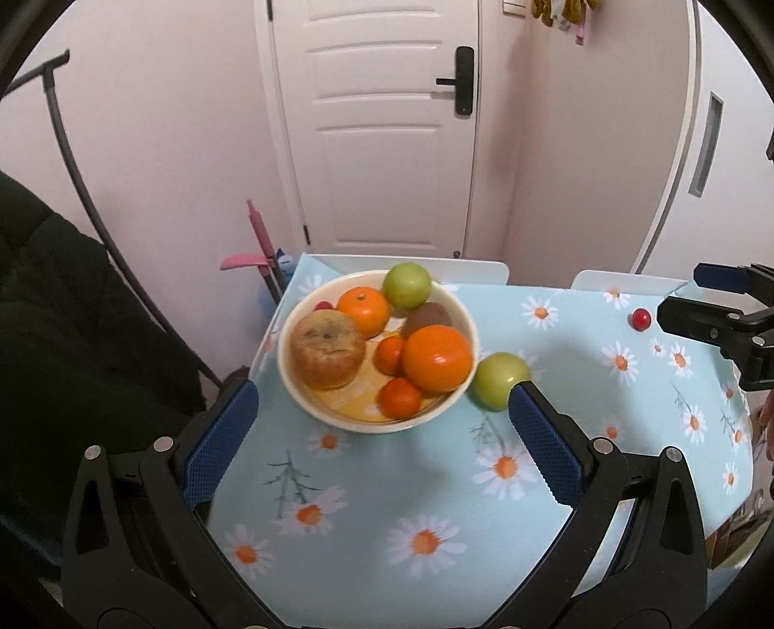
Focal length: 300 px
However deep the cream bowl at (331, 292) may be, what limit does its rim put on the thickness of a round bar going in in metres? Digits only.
0.18
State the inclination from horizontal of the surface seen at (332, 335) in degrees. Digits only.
11
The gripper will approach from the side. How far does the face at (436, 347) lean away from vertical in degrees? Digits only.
82
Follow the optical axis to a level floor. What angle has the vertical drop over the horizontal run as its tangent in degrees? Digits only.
49
